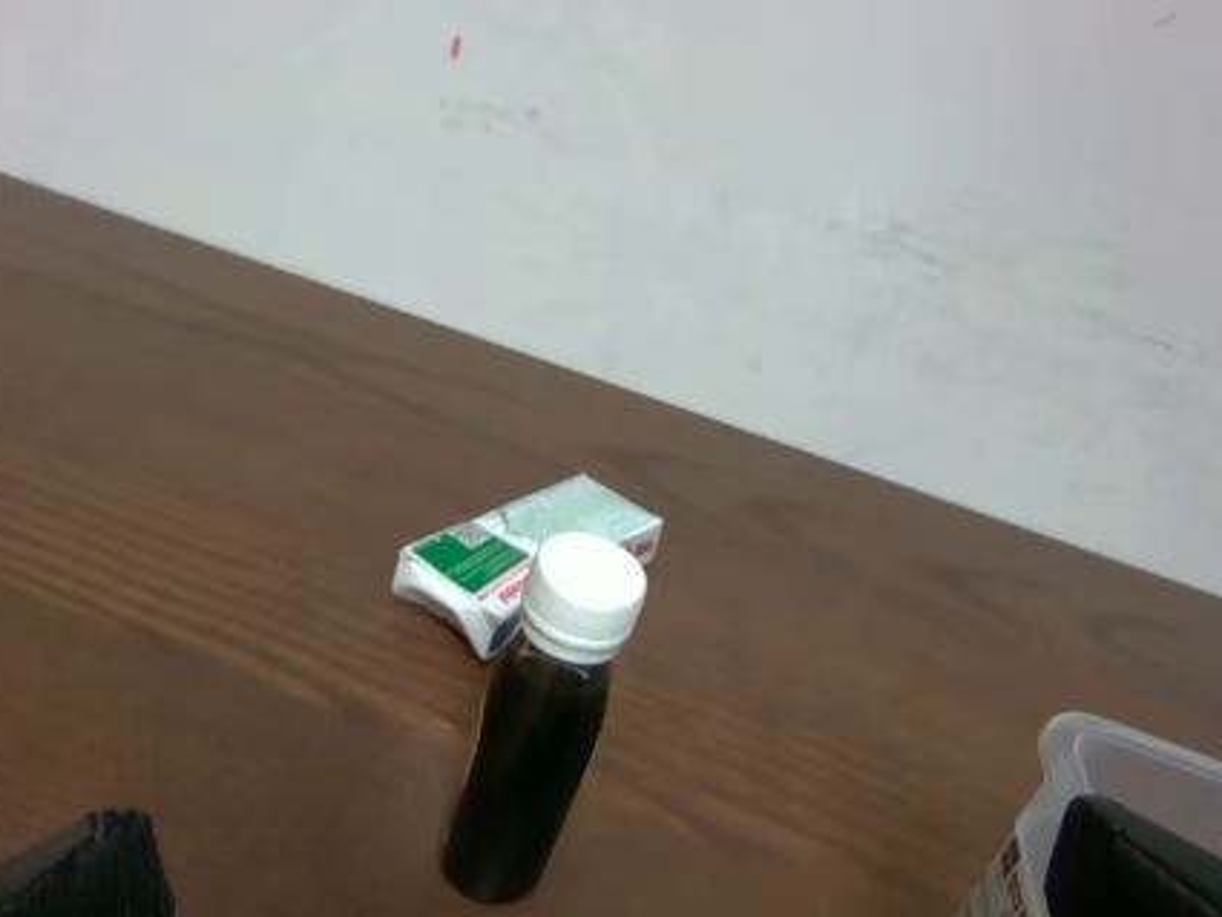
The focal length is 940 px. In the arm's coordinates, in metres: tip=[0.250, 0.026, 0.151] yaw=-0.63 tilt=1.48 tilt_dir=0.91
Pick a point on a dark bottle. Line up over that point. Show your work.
Dark bottle: pixel (587, 584)
Where the gripper would land: below the picture
Gap right in the picture ≈ 0.018 m
Gap up in the picture ≈ 0.126 m
Picture right, in the arm's axes = (cos(yaw), sin(yaw)) = (cos(-0.63), sin(-0.63)) = (0.808, -0.589)
Picture up, in the arm's axes = (-sin(yaw), cos(yaw)) = (0.589, 0.808)
Move = gap right * picture right + gap up * picture up = 0.018 * (0.808, -0.589) + 0.126 * (0.589, 0.808) = (0.089, 0.091) m
New position = tip + move = (0.250, 0.026) + (0.089, 0.091) = (0.339, 0.117) m
Distance to move = sqrt(0.089^2 + 0.091^2) = 0.127 m
Already lined up (within 0.02 m)? 0.127 >= 0.02, so no
